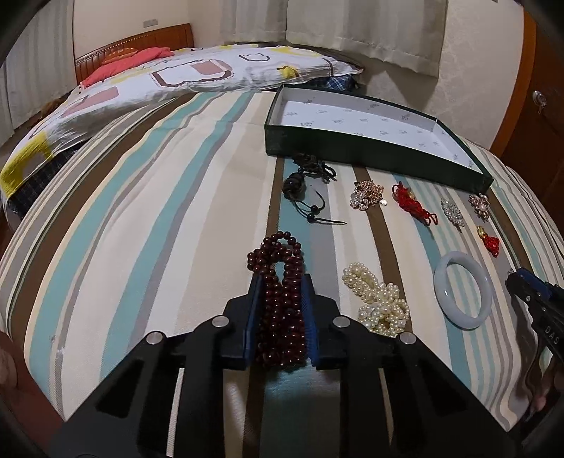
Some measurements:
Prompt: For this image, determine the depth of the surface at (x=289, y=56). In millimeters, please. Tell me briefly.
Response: From the lens, the surface at (x=289, y=56) is about 704 mm away.

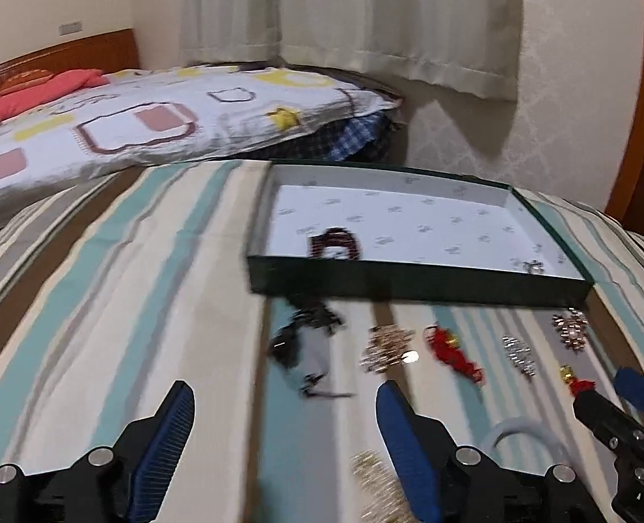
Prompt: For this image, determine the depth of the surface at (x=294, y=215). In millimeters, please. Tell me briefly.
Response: From the lens, the surface at (x=294, y=215) is about 368 mm away.

